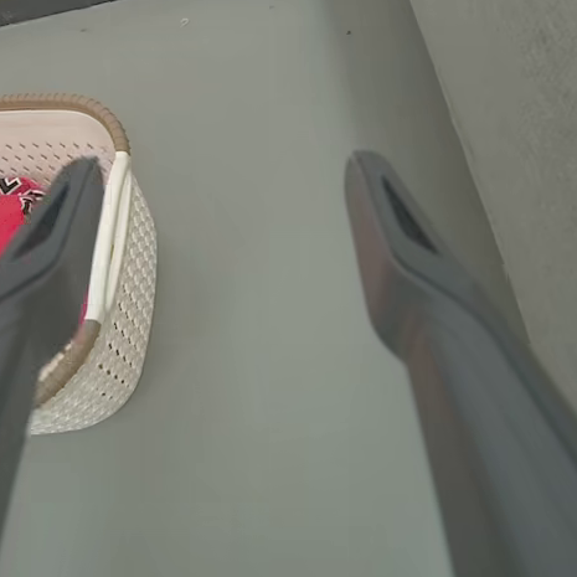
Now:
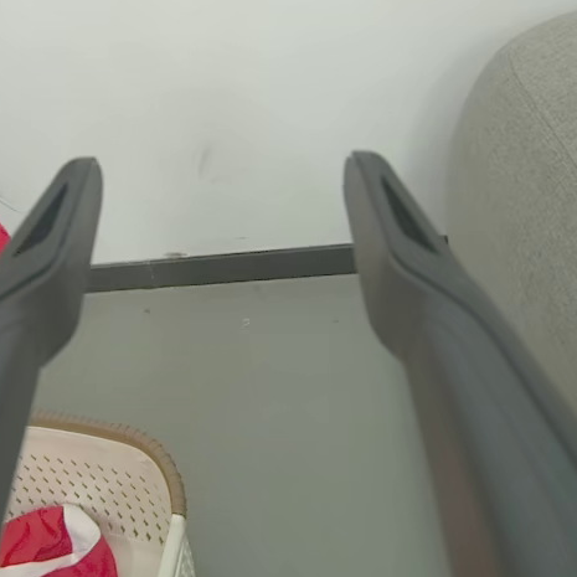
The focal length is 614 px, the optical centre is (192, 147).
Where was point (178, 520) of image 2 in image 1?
[122, 155]
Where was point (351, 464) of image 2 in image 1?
[291, 125]
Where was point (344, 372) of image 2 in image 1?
[282, 52]
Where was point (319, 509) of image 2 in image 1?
[263, 165]
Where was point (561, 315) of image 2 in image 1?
out of view
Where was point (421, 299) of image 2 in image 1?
on the gripper
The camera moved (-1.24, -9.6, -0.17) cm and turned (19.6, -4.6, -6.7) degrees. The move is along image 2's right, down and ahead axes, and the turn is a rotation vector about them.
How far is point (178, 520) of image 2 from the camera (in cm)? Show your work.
Match in image 1: (122, 155)
Lens distortion: small
With the camera's turn undone = (122, 155) rotated by (-19.6, 4.6, 6.7) degrees = (156, 367)
Parallax in y = 367 - 520 = -153 px
Pixels from centre = 367 - 147 = 220 px
Depth = (focal length * move down - pixels from centre * move ahead) / parallax = (614 * (-9.6) - 220 * (-0.17)) / (-153) = (-5894.4 - (-37.4)) / (-153) = -5857 / (-153) = 38.3 cm
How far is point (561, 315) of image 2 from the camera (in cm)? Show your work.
Match in image 1: out of view, so can't triangulate
Depth ~ 29.4 cm
